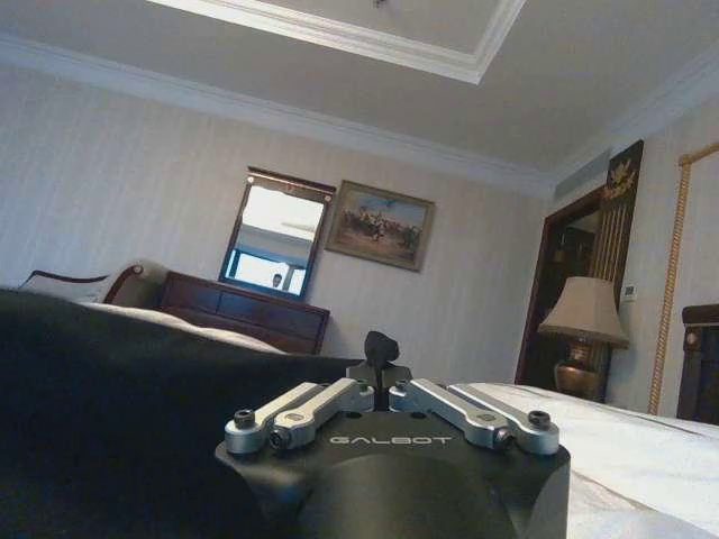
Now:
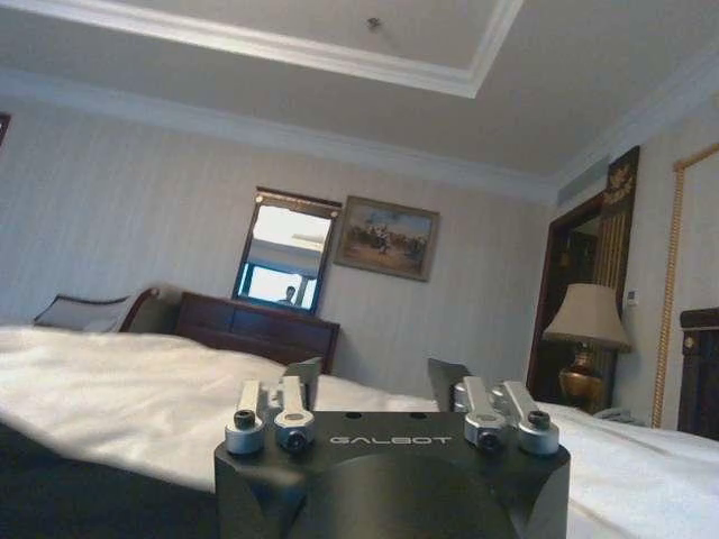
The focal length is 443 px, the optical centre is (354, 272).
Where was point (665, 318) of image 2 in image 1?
[665, 314]
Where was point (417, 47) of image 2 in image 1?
[422, 27]
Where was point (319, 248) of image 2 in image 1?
[309, 236]
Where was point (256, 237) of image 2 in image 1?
[244, 222]
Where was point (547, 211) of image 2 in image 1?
[543, 205]
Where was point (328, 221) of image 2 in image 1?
[321, 206]
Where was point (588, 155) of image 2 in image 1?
[588, 149]
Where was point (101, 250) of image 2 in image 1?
[83, 226]
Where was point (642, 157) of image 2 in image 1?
[645, 152]
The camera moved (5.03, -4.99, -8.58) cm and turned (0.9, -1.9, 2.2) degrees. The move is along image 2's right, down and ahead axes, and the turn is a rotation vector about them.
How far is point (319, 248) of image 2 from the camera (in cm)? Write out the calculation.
In image 1: (309, 236)
Lens distortion: small
With the camera's turn undone = (309, 236) rotated by (-0.9, 1.9, -2.2) degrees = (323, 245)
Parallax in x = 323 - 319 = 4 px, too small to triangulate
Depth by eye: about 366.3 cm
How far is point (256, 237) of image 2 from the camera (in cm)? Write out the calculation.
In image 1: (244, 222)
Lens distortion: small
With the camera's turn undone = (244, 222) rotated by (-0.9, 1.9, -2.2) degrees = (258, 233)
Parallax in y = 233 - 237 = -4 px, too small to triangulate
Depth by eye: about 366.5 cm
